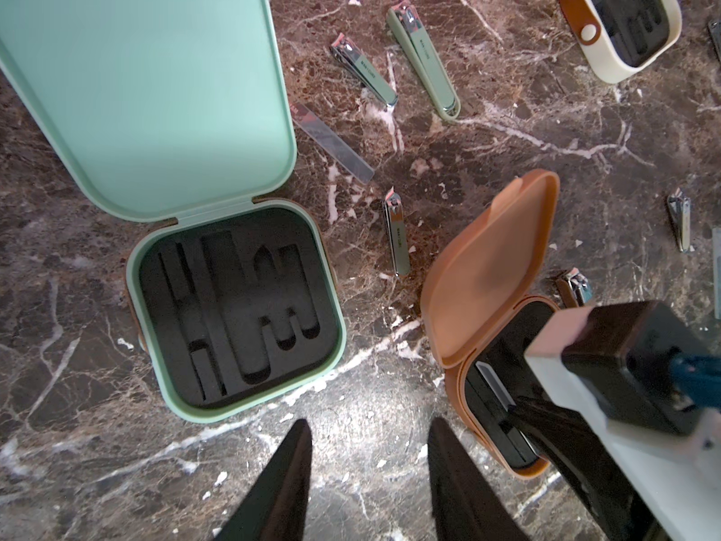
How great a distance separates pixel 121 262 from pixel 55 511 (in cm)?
13.2

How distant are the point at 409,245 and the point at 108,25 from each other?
19.0 centimetres

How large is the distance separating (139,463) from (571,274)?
0.33m

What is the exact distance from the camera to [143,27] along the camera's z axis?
0.421 ft

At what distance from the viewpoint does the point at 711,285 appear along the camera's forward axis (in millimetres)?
310

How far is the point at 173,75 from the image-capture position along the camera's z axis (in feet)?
0.46

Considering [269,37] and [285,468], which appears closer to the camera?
[285,468]

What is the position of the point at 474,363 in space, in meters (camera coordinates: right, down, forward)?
(0.083, 0.063, 0.222)

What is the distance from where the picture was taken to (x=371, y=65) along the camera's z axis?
0.21 meters

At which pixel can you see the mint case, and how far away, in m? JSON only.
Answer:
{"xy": [130, 93], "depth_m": 0.139}

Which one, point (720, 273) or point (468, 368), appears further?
point (720, 273)

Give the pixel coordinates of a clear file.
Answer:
(331, 140)

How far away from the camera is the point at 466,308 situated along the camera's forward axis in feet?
0.68

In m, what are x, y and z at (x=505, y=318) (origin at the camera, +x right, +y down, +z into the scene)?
(0.109, 0.033, 0.226)

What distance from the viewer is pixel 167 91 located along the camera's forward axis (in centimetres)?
14.3

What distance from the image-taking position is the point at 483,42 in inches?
9.70

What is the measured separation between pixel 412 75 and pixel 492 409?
0.805ft

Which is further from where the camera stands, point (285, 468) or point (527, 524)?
point (527, 524)

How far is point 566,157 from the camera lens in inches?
10.45
